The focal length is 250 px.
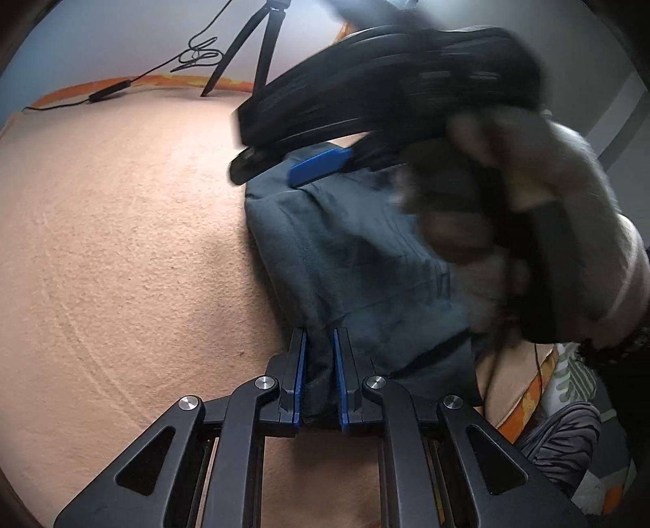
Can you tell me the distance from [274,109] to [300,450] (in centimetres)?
16.9

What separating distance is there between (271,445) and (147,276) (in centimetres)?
11.7

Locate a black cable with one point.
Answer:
[109,91]

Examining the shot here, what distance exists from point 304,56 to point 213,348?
1.658 ft

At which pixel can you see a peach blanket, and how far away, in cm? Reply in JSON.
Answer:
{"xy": [121, 243], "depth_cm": 12.1}

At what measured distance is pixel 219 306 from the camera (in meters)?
0.134

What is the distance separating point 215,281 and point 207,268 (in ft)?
0.033

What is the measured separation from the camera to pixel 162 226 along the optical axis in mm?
142

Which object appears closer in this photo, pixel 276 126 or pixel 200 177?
pixel 276 126

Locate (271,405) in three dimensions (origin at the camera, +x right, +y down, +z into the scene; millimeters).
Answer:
(-16, 44, 72)

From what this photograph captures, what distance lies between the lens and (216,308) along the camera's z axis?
13.2cm

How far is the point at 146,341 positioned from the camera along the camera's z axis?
10.3 centimetres

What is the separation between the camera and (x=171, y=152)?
0.181 metres

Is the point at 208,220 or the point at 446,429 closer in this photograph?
the point at 446,429

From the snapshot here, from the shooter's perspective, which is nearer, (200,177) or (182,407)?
(182,407)

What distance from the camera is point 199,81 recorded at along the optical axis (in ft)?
0.914

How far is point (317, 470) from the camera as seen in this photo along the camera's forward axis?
0.347ft

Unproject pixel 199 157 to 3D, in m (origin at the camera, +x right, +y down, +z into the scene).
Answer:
(-0.112, -0.104, 0.193)

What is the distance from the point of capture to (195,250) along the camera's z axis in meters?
0.145
